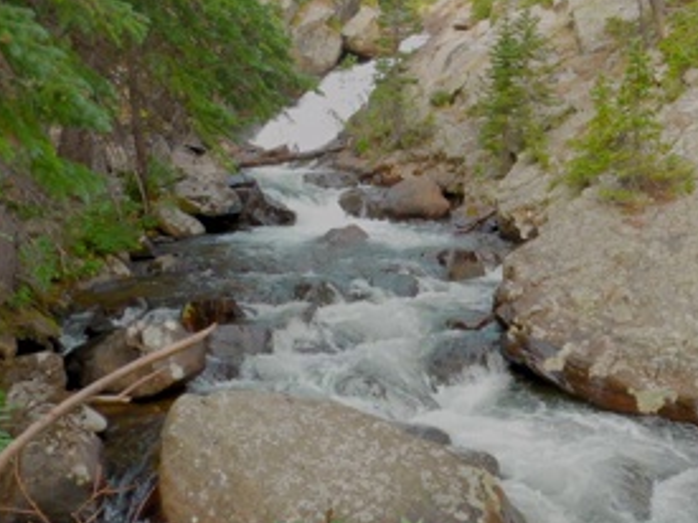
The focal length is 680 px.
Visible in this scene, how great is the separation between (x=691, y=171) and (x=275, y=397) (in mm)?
7774

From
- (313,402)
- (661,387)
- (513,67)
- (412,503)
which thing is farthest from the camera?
(513,67)

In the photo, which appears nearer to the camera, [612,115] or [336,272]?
[612,115]

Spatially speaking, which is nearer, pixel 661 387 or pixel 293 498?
pixel 293 498

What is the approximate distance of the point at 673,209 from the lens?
1001 centimetres

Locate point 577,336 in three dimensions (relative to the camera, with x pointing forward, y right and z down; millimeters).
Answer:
(8322, 2850, 911)

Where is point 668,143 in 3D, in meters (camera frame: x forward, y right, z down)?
(10.74, 5.34, -1.96)

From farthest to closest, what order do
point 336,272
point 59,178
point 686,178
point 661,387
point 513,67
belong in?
point 513,67
point 336,272
point 686,178
point 661,387
point 59,178

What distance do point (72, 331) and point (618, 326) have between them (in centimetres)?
737

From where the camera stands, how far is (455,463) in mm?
5511

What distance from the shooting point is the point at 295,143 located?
1099 inches

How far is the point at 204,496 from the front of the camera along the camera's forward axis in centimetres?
546

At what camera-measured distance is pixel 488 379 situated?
28.6 ft

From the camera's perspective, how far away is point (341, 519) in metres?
4.88

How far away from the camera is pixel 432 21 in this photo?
34.0m

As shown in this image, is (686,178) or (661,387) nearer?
(661,387)

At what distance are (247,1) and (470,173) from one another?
1232 centimetres

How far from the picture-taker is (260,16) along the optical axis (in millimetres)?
7584

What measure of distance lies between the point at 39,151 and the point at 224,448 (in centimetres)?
273

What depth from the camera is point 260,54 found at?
833 centimetres

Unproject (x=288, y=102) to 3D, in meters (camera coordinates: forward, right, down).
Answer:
(10.19, -0.87, -2.39)

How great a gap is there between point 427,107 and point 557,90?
6.70 metres

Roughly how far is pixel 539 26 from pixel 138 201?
14.5m
